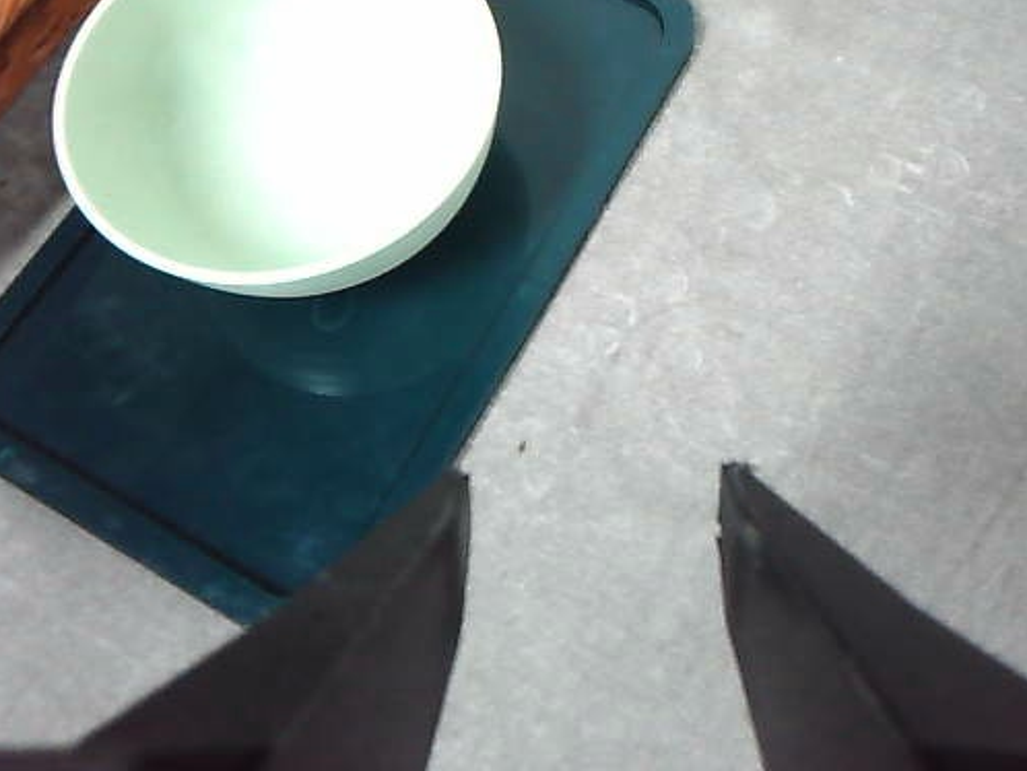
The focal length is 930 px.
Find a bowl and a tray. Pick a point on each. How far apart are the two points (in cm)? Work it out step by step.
Bowl: at (277, 95), depth ~ 33.6 cm
Tray: at (227, 436), depth ~ 30.2 cm
Gap in the image plane ~ 11.6 cm
Depth gap = 33.6 - 30.2 = 3.4 cm
Distance = sqrt(gap in the image plane**2 + depth gap**2) = sqrt(11.6**2 + 3.4**2) = 12.1 cm
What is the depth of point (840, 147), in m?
0.341
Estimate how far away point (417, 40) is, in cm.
32.1
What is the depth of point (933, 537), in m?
0.289
